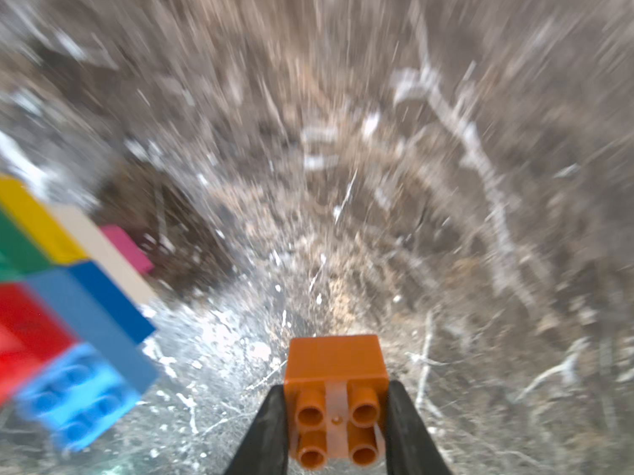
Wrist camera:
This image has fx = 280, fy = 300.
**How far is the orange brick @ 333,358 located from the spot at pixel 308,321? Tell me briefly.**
Straight line: 11.3 cm.

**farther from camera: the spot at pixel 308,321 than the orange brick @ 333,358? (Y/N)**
Y

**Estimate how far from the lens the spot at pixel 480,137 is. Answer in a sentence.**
I'd say 19.3 cm.

